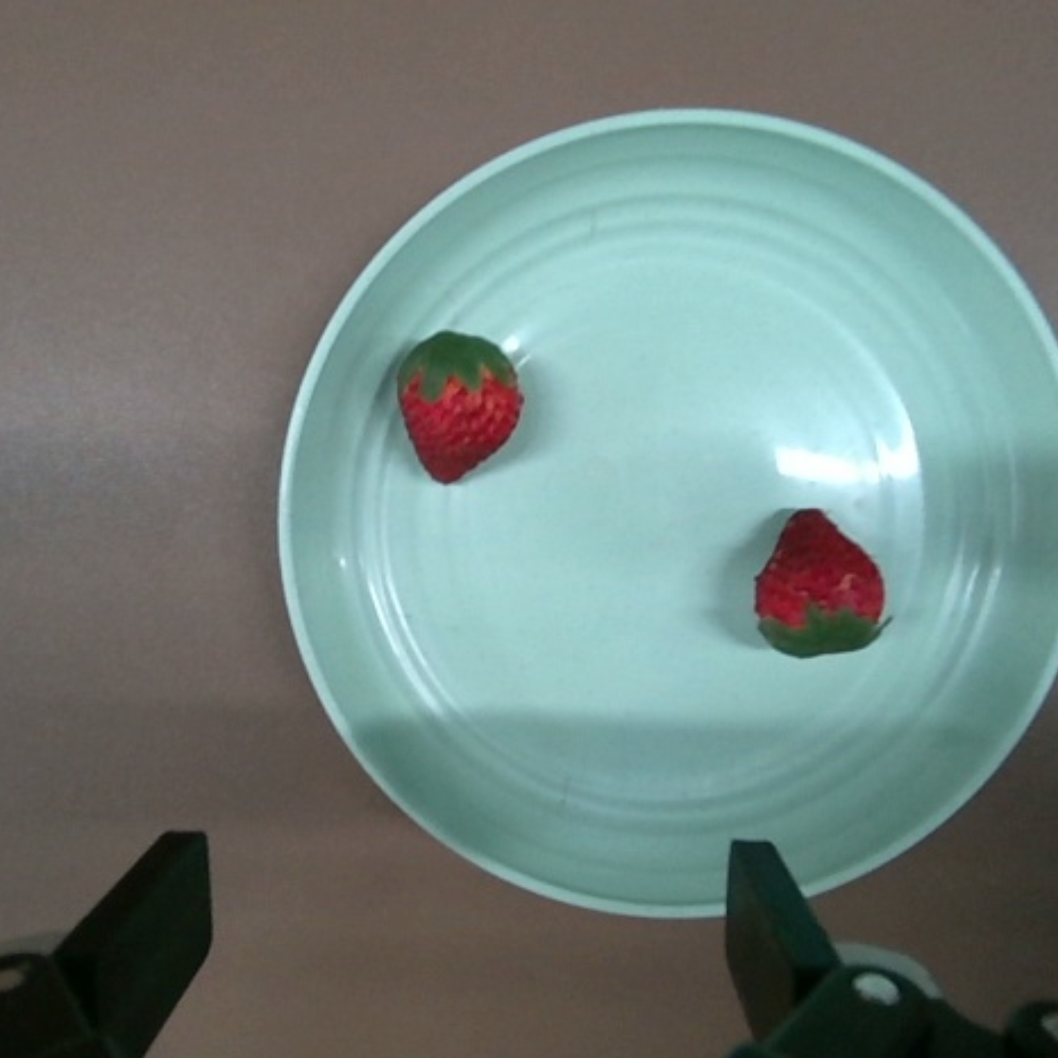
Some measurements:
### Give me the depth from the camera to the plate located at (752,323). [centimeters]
The depth is 22.9 centimeters.

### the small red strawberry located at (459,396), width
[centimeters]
3.0 centimeters or so.

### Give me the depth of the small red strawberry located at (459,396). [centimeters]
Roughly 20.6 centimeters from the viewpoint.

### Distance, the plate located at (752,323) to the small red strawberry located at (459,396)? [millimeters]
81 millimeters or so.

